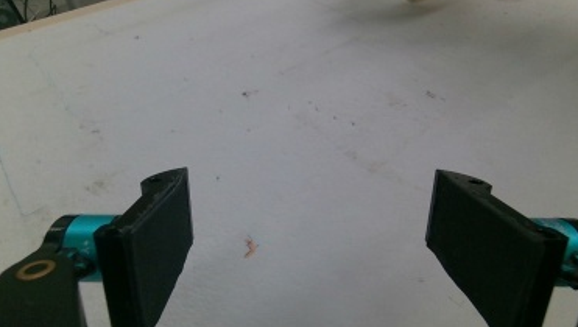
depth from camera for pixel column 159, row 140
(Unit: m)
About 0.237 m
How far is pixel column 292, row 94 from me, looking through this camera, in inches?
About 10.8 in
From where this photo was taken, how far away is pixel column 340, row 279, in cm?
About 16.8 cm
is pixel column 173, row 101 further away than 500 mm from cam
Nope
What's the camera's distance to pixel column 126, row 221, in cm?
About 7.0 cm
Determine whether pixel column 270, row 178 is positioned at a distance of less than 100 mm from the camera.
Nope
